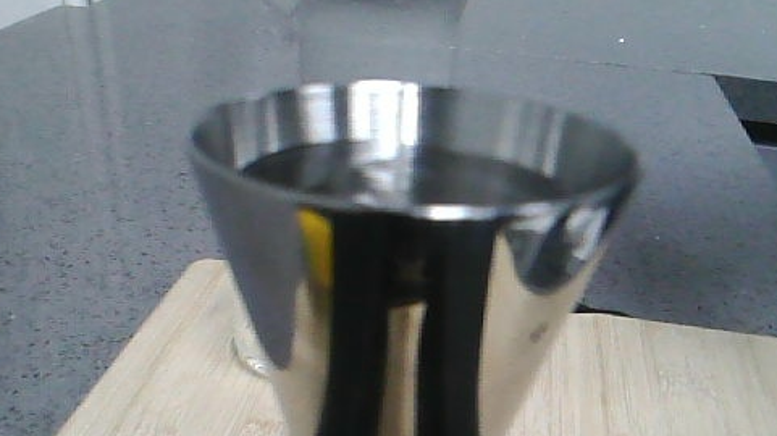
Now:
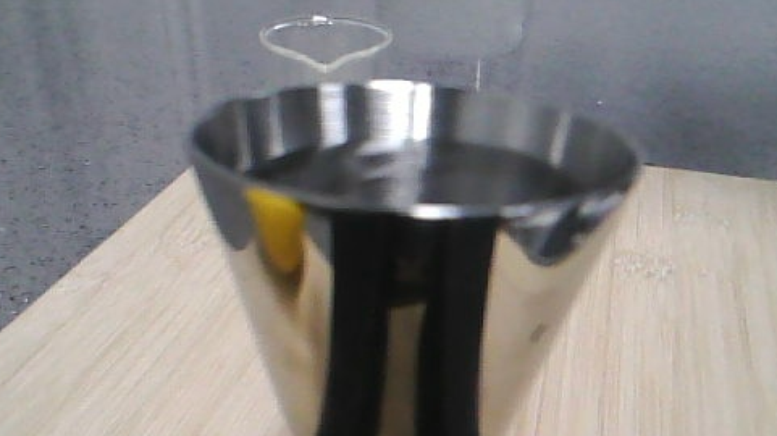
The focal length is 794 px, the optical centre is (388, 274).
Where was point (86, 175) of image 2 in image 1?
[11, 334]
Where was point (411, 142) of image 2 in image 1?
moved
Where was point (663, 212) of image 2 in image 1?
[648, 380]
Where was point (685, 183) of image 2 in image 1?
[663, 339]
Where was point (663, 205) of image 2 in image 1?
[646, 371]
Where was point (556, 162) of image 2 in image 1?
moved
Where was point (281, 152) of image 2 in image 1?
moved
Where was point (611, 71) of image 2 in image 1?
hidden
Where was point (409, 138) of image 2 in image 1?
moved
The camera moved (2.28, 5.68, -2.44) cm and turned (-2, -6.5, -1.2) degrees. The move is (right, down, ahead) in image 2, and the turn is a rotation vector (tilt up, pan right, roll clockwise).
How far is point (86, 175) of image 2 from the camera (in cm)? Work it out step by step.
Match in image 1: (11, 334)
Lens distortion: small
Corrected for the turn = (11, 334) rotated by (2, 6.5, 1.2) degrees = (116, 297)
Disparity in y = 297 - 175 = 122 px
Pixels from centre = 297 - 274 = 23 px
Depth = (focal length * move down - pixels from centre * move ahead) / disparity = (794 * 5.68 - 23 * (-2.44)) / 122 = (4509.92 - (-56.12)) / 122 = 4566.04 / 122 = 37.4 cm
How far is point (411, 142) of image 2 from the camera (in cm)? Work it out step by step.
Match in image 1: it moved, so can't triangulate
Depth by eye ≈ 10.8 cm
